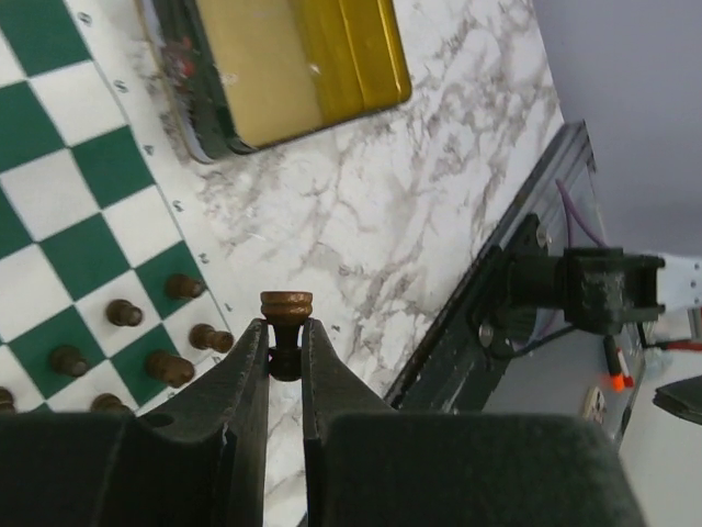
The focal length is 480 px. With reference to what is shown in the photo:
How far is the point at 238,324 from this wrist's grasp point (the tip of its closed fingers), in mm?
183

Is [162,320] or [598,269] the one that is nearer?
[162,320]

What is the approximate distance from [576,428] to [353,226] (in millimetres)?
367

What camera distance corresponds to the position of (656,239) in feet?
2.680

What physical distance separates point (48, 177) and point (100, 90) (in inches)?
2.23

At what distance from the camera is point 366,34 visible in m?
0.369

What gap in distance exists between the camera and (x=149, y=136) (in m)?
0.272

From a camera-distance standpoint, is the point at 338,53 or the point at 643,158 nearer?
the point at 338,53

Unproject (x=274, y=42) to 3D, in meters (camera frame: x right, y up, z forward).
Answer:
(-0.054, 0.156, 0.333)

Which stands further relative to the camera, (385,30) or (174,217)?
(385,30)

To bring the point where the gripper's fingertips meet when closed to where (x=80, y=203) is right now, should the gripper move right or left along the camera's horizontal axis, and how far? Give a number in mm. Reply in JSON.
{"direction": "left", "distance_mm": 126}

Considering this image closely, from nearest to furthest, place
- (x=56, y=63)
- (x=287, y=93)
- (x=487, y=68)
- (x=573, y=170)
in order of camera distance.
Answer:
(x=56, y=63)
(x=287, y=93)
(x=487, y=68)
(x=573, y=170)

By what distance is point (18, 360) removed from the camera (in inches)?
8.83

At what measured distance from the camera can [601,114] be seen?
72.9 cm

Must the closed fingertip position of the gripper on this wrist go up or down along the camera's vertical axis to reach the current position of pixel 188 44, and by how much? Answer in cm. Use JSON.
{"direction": "up", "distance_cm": 13.8}

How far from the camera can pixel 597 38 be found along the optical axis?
26.23 inches

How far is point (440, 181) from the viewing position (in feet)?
1.616

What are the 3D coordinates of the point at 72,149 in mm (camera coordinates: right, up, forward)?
(-148, 61, 241)

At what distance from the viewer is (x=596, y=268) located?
48.8 centimetres

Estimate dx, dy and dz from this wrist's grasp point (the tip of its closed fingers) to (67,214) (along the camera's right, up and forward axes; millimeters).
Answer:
(-131, 47, 92)

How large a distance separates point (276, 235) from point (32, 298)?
163mm

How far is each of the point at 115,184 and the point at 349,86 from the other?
0.208m

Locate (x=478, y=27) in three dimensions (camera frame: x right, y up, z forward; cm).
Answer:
(14.0, 26.0, 53.9)

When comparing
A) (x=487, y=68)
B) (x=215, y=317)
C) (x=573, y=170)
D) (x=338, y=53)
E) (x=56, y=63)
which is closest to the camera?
(x=56, y=63)

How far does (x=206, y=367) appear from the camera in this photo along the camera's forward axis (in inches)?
11.89

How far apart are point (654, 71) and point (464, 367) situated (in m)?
0.474

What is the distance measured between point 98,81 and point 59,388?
167mm
